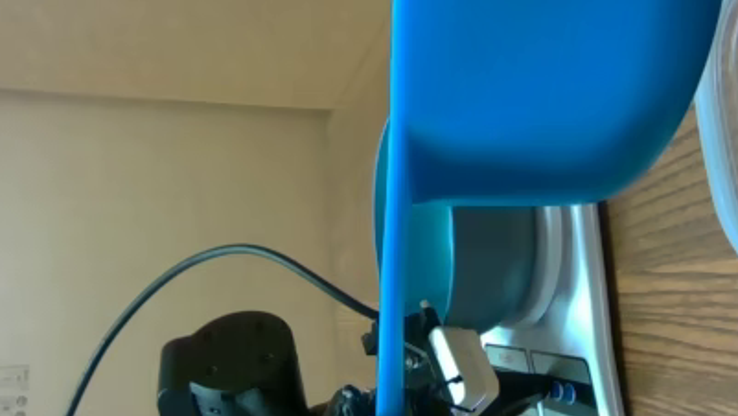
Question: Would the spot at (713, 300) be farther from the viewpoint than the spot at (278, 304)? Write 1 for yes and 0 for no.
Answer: 0

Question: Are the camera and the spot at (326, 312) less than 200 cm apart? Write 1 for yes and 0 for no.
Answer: 1

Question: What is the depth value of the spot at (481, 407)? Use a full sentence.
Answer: The spot at (481, 407) lies at roughly 31.6 cm from the camera.

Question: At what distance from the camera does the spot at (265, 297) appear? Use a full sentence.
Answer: The depth of the spot at (265, 297) is 116.5 cm.

